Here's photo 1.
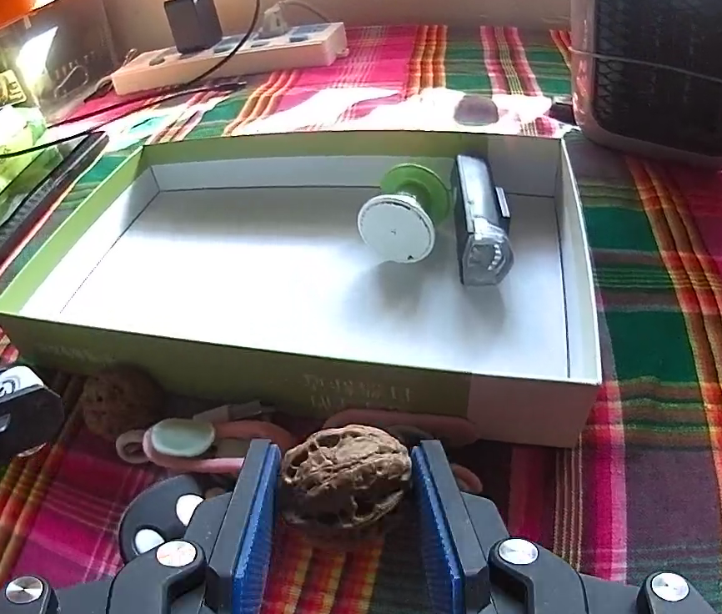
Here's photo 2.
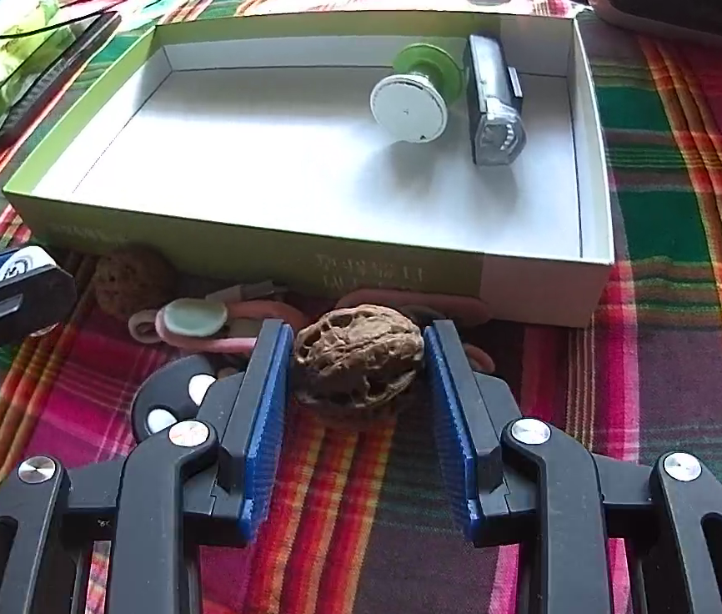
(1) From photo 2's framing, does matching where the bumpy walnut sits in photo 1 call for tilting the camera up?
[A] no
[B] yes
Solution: B
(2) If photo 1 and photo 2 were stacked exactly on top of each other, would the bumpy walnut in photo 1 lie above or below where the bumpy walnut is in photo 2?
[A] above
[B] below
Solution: B
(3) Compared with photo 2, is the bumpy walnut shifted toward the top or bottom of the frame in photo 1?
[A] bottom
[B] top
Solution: A
